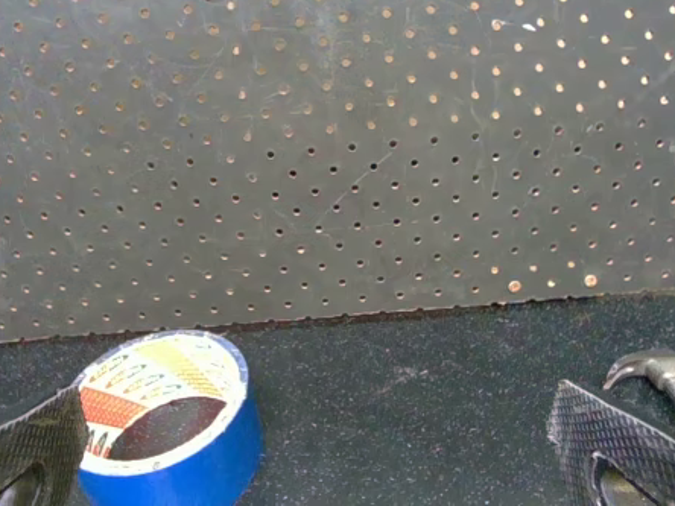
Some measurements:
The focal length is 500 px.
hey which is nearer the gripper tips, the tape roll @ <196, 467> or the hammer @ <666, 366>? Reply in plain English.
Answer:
The tape roll.
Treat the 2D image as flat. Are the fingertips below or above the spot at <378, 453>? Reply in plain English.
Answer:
The fingertips appear above the spot at <378, 453> in the 2D image.
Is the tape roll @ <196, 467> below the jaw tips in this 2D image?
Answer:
Yes.
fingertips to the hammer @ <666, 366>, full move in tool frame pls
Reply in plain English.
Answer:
It's 18.7 cm right, 11.6 cm down and 13.3 cm forward in the gripper's frame.
